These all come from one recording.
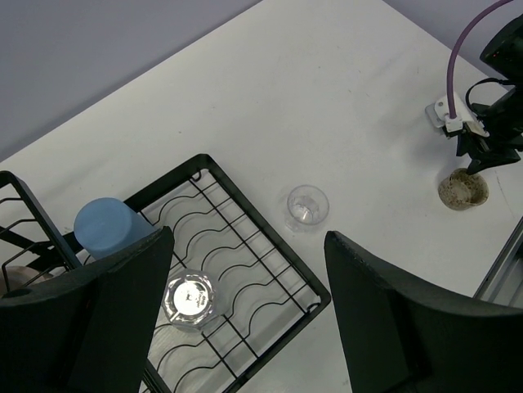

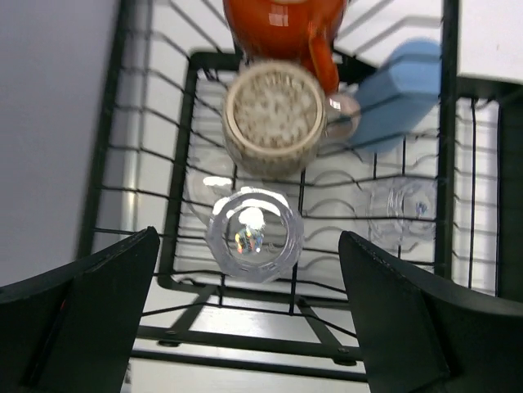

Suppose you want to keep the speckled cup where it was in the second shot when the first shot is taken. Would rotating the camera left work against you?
yes
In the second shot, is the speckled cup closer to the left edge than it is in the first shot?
yes
